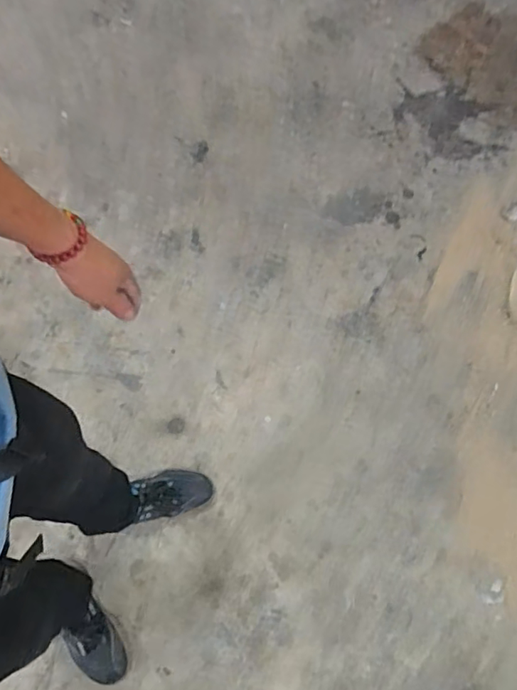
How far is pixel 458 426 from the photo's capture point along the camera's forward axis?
1166 mm

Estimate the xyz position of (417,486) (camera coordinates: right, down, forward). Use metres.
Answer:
(0.359, 0.321, 1.123)

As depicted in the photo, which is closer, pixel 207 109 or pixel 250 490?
pixel 250 490

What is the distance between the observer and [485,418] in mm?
1166

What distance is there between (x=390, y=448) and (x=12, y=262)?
105.1 cm

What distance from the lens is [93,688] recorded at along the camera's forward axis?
105.4 centimetres

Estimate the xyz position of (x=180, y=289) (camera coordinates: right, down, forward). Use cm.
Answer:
(-18.9, -13.2, 133.5)

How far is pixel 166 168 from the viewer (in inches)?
57.55

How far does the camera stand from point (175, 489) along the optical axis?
1109mm

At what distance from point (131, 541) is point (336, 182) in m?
1.022

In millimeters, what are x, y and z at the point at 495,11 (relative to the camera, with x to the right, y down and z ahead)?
(660, -913, 1497)

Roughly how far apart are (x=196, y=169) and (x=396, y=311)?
65.6cm

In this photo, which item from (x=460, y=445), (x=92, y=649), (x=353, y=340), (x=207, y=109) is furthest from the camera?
(x=207, y=109)

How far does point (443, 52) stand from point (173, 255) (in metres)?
0.942

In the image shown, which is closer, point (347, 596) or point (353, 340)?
point (347, 596)

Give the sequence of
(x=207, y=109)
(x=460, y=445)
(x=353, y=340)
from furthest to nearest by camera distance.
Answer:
(x=207, y=109) > (x=353, y=340) > (x=460, y=445)

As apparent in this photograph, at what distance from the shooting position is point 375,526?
3.636ft

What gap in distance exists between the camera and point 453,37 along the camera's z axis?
1.491 m

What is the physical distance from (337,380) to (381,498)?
0.290m

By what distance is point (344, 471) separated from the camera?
1153 mm

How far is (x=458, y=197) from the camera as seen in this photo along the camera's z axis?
1.340 m

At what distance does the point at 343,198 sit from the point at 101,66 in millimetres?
801

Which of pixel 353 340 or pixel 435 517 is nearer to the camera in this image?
pixel 435 517
